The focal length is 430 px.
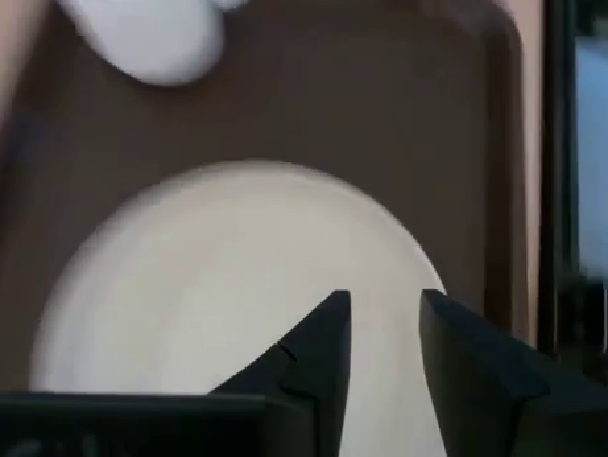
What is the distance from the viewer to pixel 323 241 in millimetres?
282

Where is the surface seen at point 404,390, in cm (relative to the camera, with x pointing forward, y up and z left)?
(25.7, -9.9, -6.2)

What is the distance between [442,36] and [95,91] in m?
0.271

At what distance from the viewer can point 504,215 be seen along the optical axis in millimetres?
295

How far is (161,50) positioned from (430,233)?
22.4 centimetres

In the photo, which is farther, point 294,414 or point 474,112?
point 474,112

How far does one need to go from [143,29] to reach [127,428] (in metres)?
0.297

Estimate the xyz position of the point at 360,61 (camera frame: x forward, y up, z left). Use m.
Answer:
(0.332, 0.130, -0.045)

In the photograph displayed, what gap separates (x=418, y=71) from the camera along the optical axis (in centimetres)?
33.2

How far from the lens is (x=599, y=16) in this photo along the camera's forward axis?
1.143 ft

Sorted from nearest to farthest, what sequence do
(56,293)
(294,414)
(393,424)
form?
1. (294,414)
2. (393,424)
3. (56,293)

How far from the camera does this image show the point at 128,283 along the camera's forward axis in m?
0.263

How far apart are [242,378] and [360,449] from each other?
21.7 cm

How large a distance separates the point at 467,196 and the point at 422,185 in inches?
1.31

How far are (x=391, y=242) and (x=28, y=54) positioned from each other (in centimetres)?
30.0

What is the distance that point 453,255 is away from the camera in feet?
0.944

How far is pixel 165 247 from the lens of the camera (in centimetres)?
27.2

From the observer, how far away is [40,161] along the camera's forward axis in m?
0.302

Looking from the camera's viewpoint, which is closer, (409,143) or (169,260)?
(169,260)

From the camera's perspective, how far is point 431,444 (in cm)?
24.0

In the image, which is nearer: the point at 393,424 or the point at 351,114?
the point at 393,424

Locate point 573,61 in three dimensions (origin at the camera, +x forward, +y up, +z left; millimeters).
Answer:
(334, 136, -220)

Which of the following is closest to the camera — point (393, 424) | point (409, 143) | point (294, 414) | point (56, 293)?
point (294, 414)
